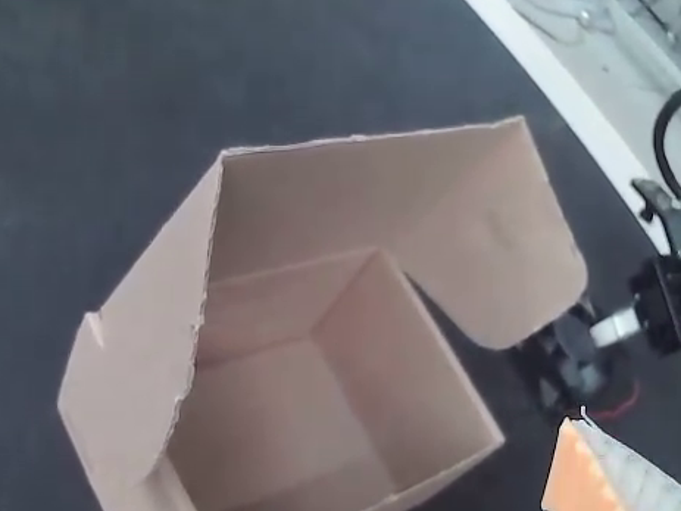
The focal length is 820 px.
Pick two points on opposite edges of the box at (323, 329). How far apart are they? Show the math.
Real size ≈ 25.5 cm
Opposite edges: (73, 441), (564, 222)
Size in the image = √((564 − 73)² + (441 − 222)²) = 538 px
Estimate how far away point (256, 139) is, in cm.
59.9
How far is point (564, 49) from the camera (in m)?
3.393
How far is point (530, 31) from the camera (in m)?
0.954
